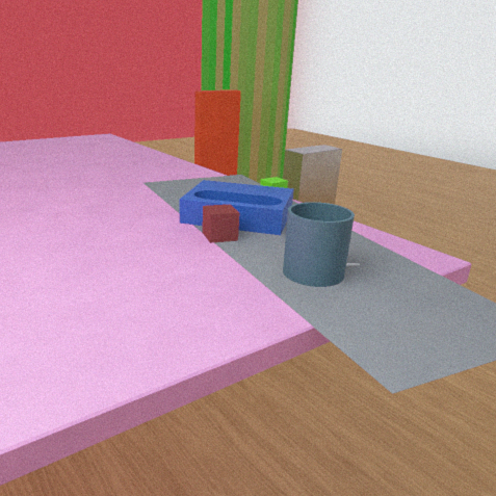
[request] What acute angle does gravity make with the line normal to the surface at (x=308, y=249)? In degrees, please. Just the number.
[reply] 90
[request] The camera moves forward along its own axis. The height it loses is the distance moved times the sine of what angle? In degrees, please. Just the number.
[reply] 22
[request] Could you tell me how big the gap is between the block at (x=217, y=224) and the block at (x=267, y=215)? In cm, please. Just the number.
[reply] 0.7
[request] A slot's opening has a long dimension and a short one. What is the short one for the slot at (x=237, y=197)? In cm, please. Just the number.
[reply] 4.9
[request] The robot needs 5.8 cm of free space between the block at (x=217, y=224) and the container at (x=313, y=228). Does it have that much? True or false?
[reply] True
